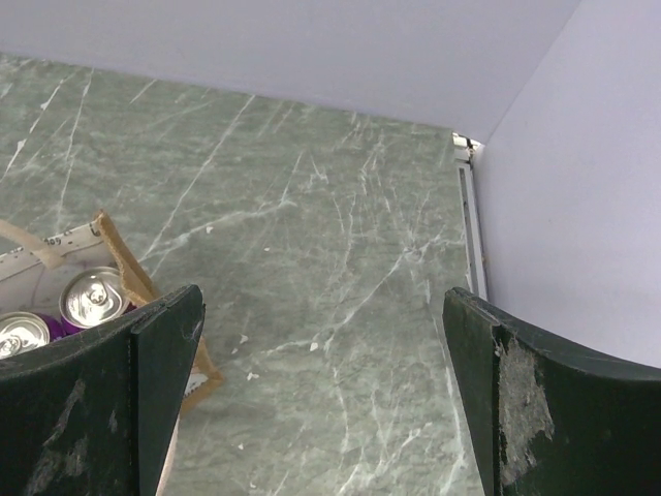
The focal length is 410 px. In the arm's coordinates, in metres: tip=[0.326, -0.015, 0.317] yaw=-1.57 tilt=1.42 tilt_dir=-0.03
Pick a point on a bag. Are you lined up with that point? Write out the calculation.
Bag: pixel (37, 269)
Spot straight below the gripper: (289, 414)
Error right in the picture: about -0.204 m
Error up in the picture: about 0.079 m
Picture right, in the arm's axes = (cos(yaw), sin(yaw)) = (cos(-1.57), sin(-1.57)) = (0.001, -1.000)
Picture up, in the arm's axes = (-sin(yaw), cos(yaw)) = (1.000, 0.001)
Move = error right * picture right + error up * picture up = -0.204 * (0.001, -1.000) + 0.079 * (1.000, 0.001) = (0.079, 0.204) m
Goal = tip + move = (0.326, -0.015) + (0.079, 0.204) = (0.405, 0.189) m
Distance to move = sqrt(0.079^2 + 0.204^2) = 0.219 m
Lined up (within 0.02 m)? 0.219 >= 0.02, so no
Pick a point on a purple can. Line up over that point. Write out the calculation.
Purple can: pixel (93, 299)
Spot straight below the gripper: (289, 414)
Error right in the picture: about -0.168 m
Error up in the picture: about 0.066 m
Picture right, in the arm's axes = (cos(yaw), sin(yaw)) = (cos(-1.57), sin(-1.57)) = (0.001, -1.000)
Picture up, in the arm's axes = (-sin(yaw), cos(yaw)) = (1.000, 0.001)
Move = error right * picture right + error up * picture up = -0.168 * (0.001, -1.000) + 0.066 * (1.000, 0.001) = (0.066, 0.168) m
Goal = tip + move = (0.326, -0.015) + (0.066, 0.168) = (0.392, 0.153) m
Distance to move = sqrt(0.066^2 + 0.168^2) = 0.180 m
Lined up before moving (within 0.02 m)? 0.180 >= 0.02, so no
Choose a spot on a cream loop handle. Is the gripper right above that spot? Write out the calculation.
Cream loop handle: pixel (10, 231)
Spot straight below the gripper: (289, 414)
Error right in the picture: about -0.203 m
Error up in the picture: about 0.085 m
Picture right, in the arm's axes = (cos(yaw), sin(yaw)) = (cos(-1.57), sin(-1.57)) = (0.001, -1.000)
Picture up, in the arm's axes = (-sin(yaw), cos(yaw)) = (1.000, 0.001)
Move = error right * picture right + error up * picture up = -0.203 * (0.001, -1.000) + 0.085 * (1.000, 0.001) = (0.085, 0.203) m
Goal = tip + move = (0.326, -0.015) + (0.085, 0.203) = (0.411, 0.188) m
Distance to move = sqrt(0.085^2 + 0.203^2) = 0.220 m
Lined up (within 0.02 m)? 0.220 >= 0.02, so no
